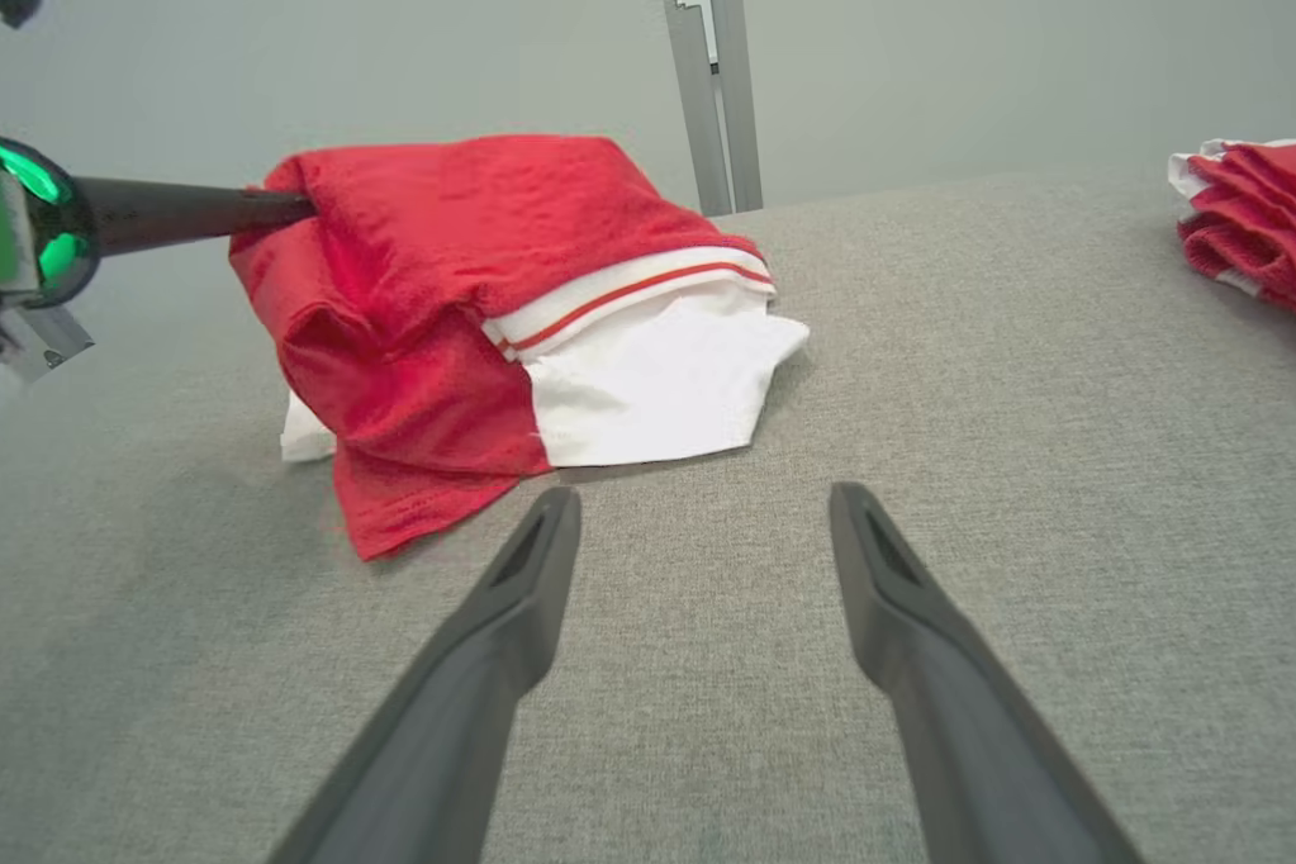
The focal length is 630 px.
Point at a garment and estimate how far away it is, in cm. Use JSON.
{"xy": [521, 324], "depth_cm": 24.9}
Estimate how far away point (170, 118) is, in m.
0.72
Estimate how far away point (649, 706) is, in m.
0.19
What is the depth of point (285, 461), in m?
0.31
